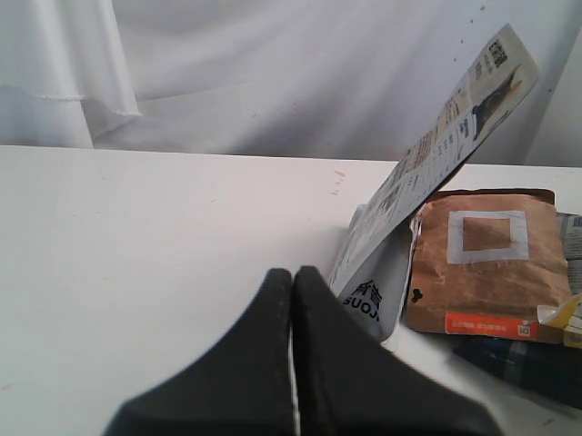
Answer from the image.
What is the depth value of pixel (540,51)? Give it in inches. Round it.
It's about 30 inches away.
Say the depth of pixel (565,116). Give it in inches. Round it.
Estimated at 30 inches.
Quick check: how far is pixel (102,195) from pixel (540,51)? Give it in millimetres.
It's about 719 millimetres.
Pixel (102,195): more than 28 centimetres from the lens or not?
Yep.
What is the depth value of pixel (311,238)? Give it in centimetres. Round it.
About 49 centimetres.
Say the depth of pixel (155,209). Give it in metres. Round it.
The camera is 0.53 metres from pixel (155,209).
